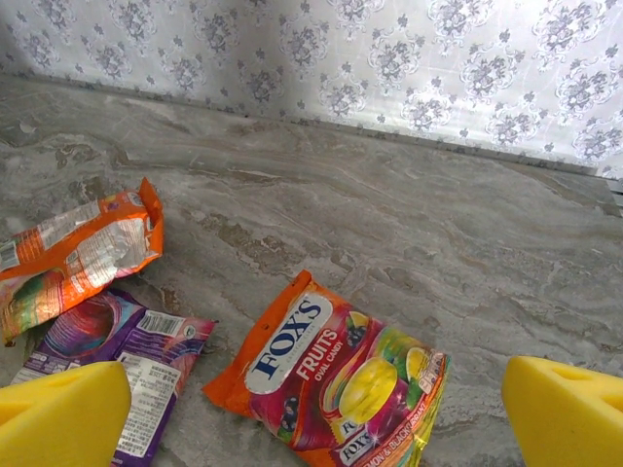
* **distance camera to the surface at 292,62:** 50.1 centimetres
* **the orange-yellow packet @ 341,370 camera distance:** 28.5 centimetres
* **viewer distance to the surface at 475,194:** 46.8 centimetres
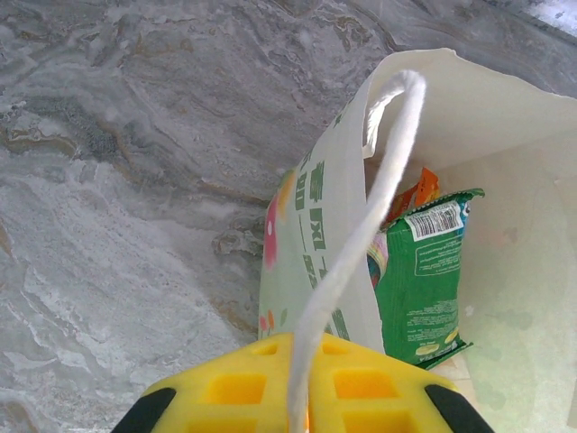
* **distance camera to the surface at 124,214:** 33.1 centimetres
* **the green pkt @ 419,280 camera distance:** 21.4 centimetres
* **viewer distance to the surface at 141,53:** 35.6 centimetres
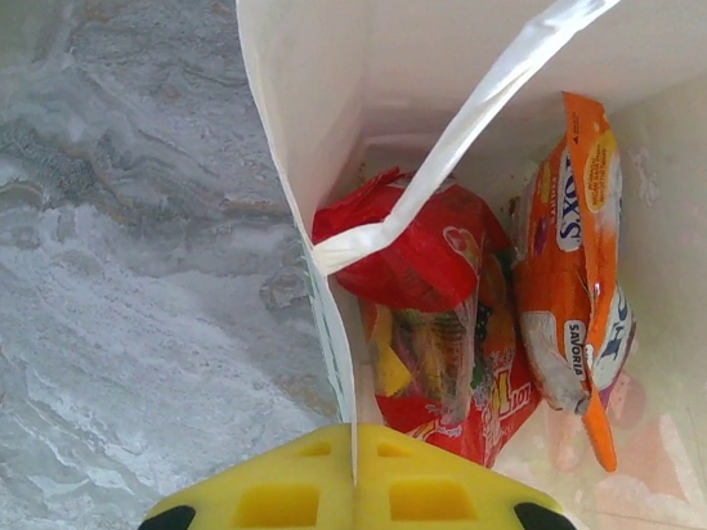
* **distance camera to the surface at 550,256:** 19.9 centimetres
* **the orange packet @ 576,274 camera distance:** 18.4 centimetres
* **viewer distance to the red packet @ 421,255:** 19.8 centimetres
